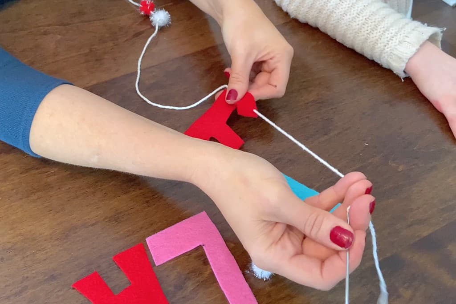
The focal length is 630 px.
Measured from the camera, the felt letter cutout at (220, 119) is 0.661m away.
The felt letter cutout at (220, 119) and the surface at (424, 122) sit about 0.217m from each other.
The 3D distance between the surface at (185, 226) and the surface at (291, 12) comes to 0.317m.
